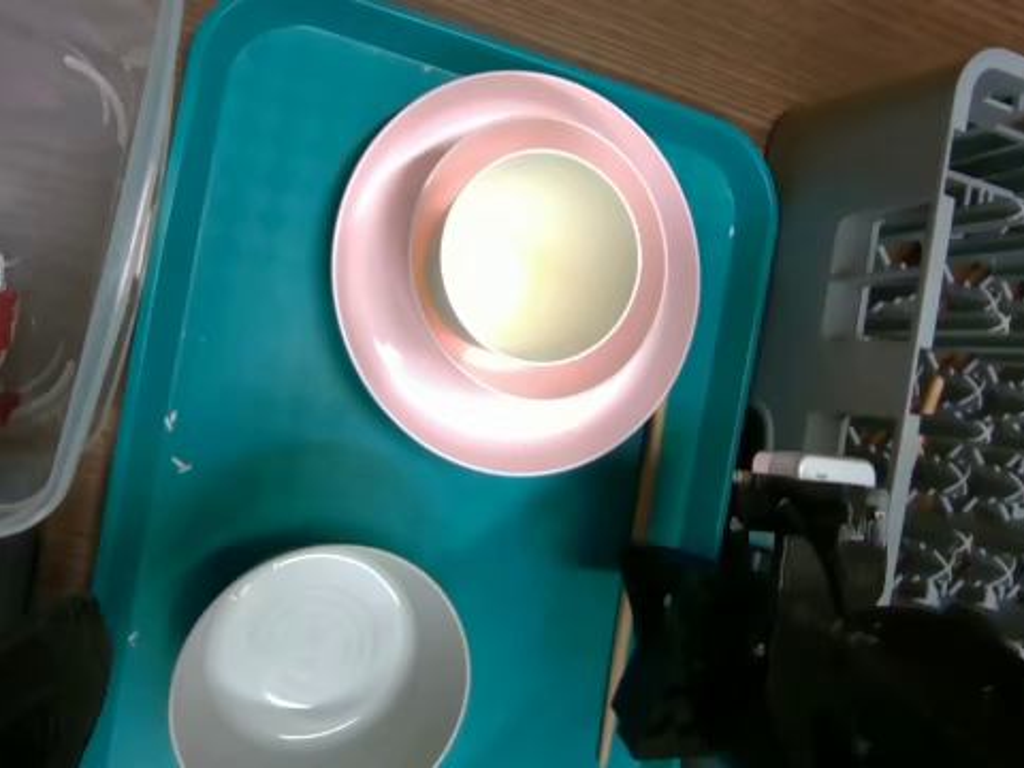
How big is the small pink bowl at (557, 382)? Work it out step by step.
Actual span ≈ 11.7 cm
Edges: (538, 118), (538, 397)
Apparent span = 397 − 118 = 279 px
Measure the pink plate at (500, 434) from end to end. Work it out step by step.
Actual span ≈ 18.6 cm
Edges: (516, 73), (516, 474)
Apparent span = 474 − 73 = 401 px
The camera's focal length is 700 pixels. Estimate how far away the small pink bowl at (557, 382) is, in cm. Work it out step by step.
Depth = focal length × actual span / apparent span = 700 × 11.7 / 279 = 29.4 cm
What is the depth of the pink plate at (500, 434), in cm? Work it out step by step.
Depth = focal length × actual span / apparent span = 700 × 18.6 / 401 = 32.5 cm
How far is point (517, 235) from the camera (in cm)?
25.7
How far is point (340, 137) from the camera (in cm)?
31.4
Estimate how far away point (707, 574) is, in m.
0.275
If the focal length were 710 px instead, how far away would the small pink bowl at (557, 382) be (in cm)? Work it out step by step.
Depth = focal length × actual span / apparent span = 710 × 11.7 / 279 = 29.8 cm
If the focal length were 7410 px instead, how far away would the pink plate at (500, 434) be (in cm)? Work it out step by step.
Depth = focal length × actual span / apparent span = 7410 × 18.6 / 401 = 343.7 cm
